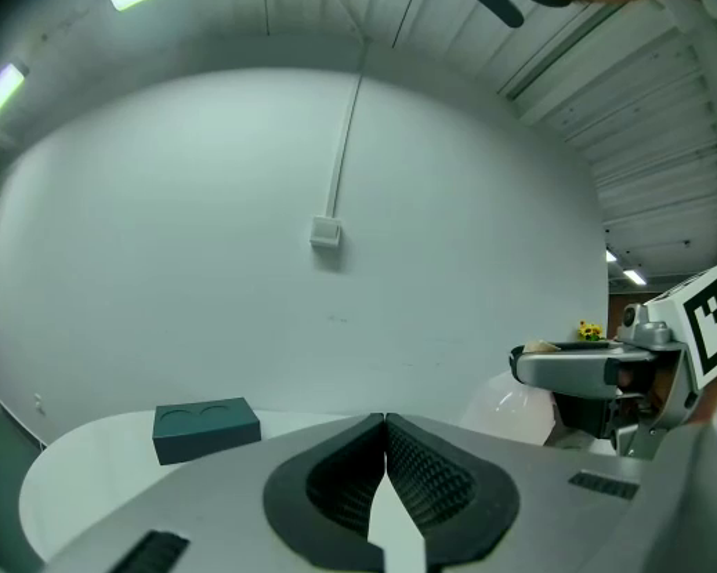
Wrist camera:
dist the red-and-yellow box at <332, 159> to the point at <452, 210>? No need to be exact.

I can't tell, because I don't see any red-and-yellow box.

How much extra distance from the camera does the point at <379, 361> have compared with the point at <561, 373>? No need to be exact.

by 56cm

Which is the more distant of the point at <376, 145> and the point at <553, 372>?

The point at <376, 145> is deeper.

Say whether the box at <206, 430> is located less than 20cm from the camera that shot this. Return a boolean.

False

